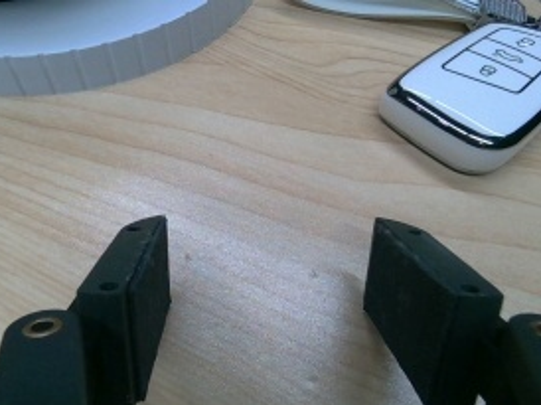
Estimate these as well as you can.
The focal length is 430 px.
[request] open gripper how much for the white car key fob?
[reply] Around 3.8 cm
